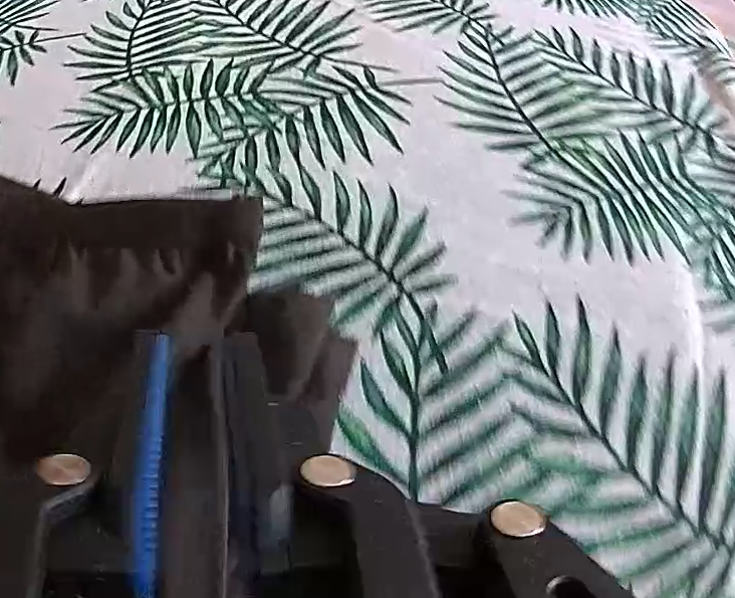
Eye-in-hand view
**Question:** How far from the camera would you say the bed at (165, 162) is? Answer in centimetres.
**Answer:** around 24.9 centimetres

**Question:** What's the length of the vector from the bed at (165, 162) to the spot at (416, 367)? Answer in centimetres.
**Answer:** around 13.6 centimetres

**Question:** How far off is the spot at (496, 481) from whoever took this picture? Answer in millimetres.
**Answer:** around 174 millimetres

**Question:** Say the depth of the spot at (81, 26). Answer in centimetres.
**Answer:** around 32.5 centimetres

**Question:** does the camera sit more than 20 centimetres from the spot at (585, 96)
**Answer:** yep

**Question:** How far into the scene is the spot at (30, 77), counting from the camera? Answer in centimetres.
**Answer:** around 29.0 centimetres

